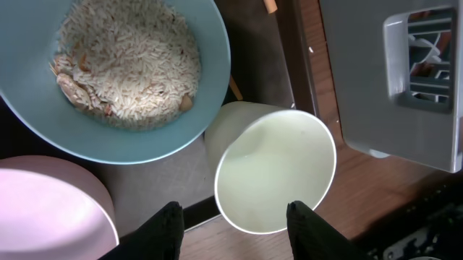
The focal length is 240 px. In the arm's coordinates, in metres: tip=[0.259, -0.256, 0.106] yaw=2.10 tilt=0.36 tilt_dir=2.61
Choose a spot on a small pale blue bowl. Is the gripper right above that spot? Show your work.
Small pale blue bowl: pixel (98, 143)
Spot straight below the gripper: (216, 185)
Gap right in the image: about -0.061 m
Gap up in the image: about 0.011 m
Image right, in the arm's axes = (cos(yaw), sin(yaw)) = (cos(2.10), sin(2.10)) = (-0.505, 0.863)
Image up, in the arm's axes = (-sin(yaw), cos(yaw)) = (-0.863, -0.505)
Move = gap right * image right + gap up * image up = -0.061 * (-0.505, 0.863) + 0.011 * (-0.863, -0.505) = (0.021, -0.058) m
Goal = tip + move = (0.259, -0.256) + (0.021, -0.058) = (0.280, -0.314) m
Distance to move = sqrt(0.021^2 + (-0.058)^2) = 0.062 m
Lined up (within 0.02 m)? 0.062 >= 0.02, so no
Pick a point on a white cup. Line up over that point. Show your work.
White cup: pixel (270, 147)
Spot straight below the gripper: (216, 185)
Gap right in the image: about 0.057 m
Gap up in the image: about -0.006 m (measured in the arm's xy plane; from this camera angle, the point appears above the landing spot)
Image right, in the arm's axes = (cos(yaw), sin(yaw)) = (cos(2.10), sin(2.10)) = (-0.505, 0.863)
Image up, in the arm's axes = (-sin(yaw), cos(yaw)) = (-0.863, -0.505)
Move = gap right * image right + gap up * image up = 0.057 * (-0.505, 0.863) + (-0.006) * (-0.863, -0.505) = (-0.024, 0.052) m
Goal = tip + move = (0.259, -0.256) + (-0.024, 0.052) = (0.235, -0.204) m
Distance to move = sqrt((-0.024)^2 + 0.052^2) = 0.057 m
Lined up already (within 0.02 m)? 0.057 >= 0.02, so no
